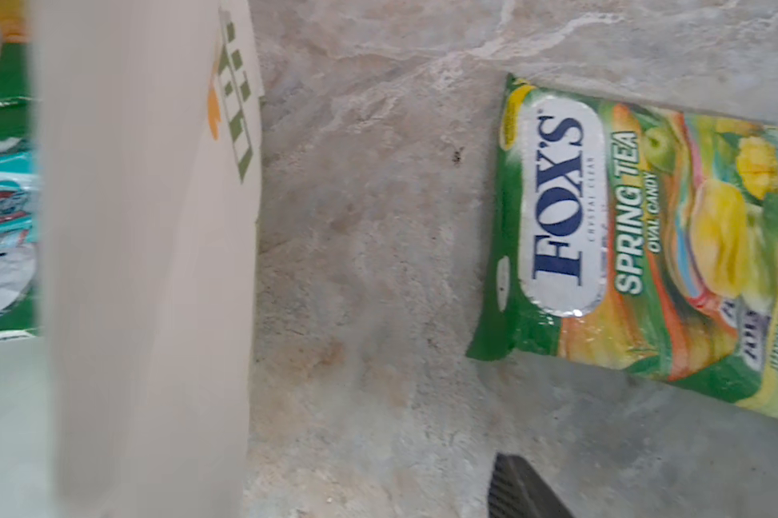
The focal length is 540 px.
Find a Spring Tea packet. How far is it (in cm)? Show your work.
Location: (658, 275)
Opposite edges: (678, 386), (729, 117)
Apparent span = √((729 − 678)² + (386 − 117)²) = 274 px
Physical span ≈ 12.5 cm
Distance = focal length × physical span ÷ apparent span = 540 × 12.5 ÷ 274 = 24.6 cm
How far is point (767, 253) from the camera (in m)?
0.243
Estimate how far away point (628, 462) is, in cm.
22.9
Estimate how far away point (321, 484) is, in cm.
22.8
